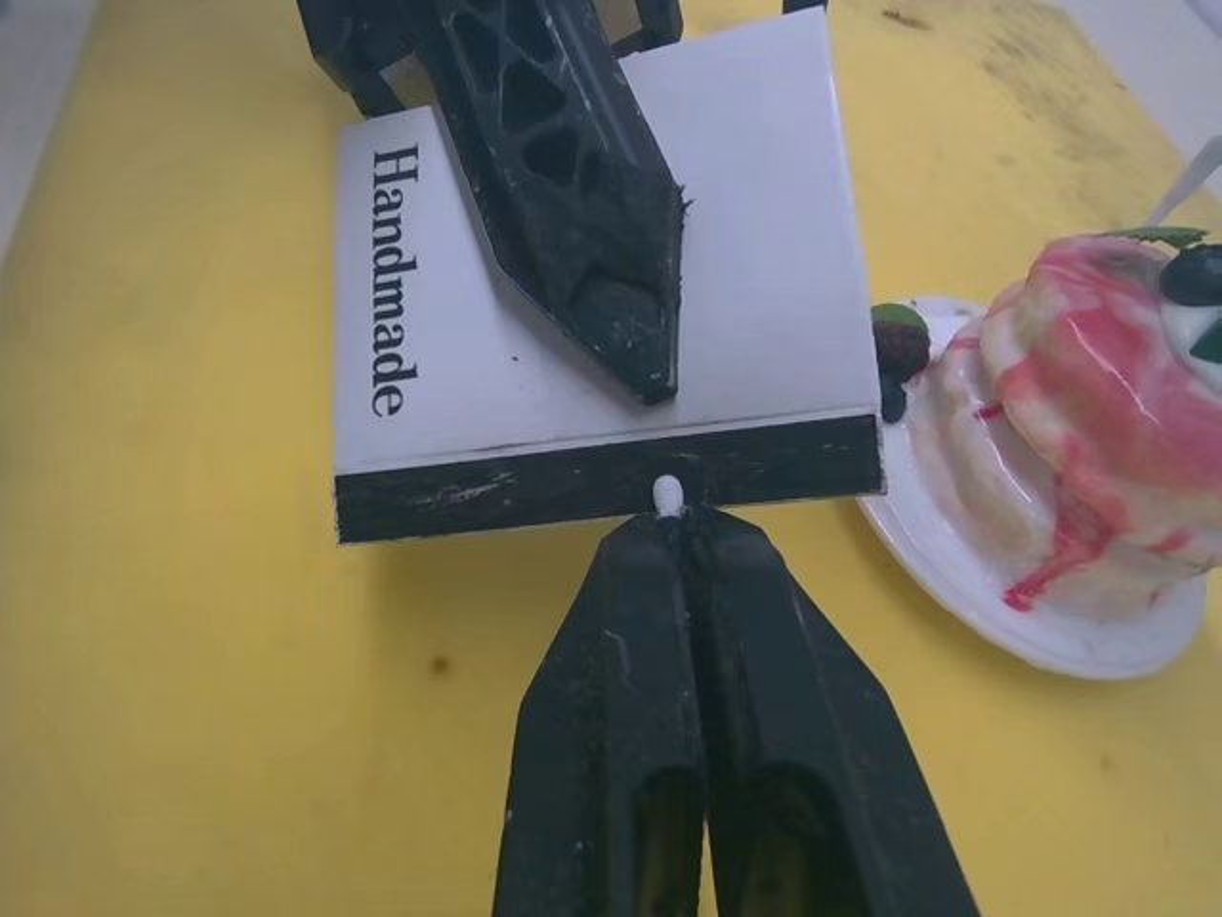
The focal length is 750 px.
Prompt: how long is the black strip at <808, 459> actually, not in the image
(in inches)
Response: Around 3.2 inches long.

